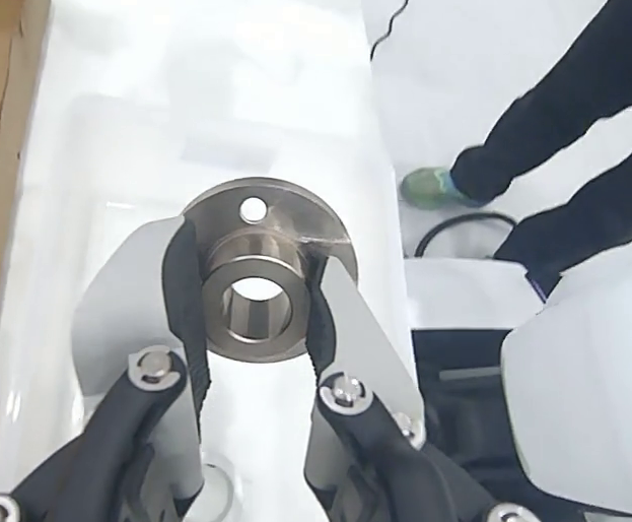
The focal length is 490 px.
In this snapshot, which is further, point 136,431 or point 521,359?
point 521,359

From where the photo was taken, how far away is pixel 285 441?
1.044ft

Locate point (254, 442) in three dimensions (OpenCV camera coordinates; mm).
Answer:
(-40, 118, 311)

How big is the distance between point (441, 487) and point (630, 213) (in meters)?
1.066

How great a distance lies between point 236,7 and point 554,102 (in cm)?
77.5

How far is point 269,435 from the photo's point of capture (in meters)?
0.316

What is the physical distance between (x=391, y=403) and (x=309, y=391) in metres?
0.256

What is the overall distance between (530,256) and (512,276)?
0.342 m

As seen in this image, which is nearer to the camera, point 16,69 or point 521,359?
point 16,69

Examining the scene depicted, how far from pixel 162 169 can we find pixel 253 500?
0.796 feet

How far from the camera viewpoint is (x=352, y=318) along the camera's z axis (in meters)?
0.110

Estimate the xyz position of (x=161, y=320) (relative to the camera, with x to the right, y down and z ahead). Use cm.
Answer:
(-3.0, 1.2, 9.3)

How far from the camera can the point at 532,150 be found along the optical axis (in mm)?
1114

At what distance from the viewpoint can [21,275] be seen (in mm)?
296

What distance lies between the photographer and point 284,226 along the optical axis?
127 millimetres

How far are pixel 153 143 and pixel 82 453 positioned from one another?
331 millimetres

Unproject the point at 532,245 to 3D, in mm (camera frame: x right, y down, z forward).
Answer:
(493, -36, 1179)

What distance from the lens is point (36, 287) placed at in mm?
297

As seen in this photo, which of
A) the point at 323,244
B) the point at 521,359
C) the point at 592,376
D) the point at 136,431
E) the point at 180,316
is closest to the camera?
the point at 136,431

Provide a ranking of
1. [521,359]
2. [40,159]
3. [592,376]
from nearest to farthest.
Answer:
[40,159] < [592,376] < [521,359]

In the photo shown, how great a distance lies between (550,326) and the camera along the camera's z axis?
1.362ft

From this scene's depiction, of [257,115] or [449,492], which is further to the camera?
[257,115]

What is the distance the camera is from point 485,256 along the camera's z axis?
4.441ft
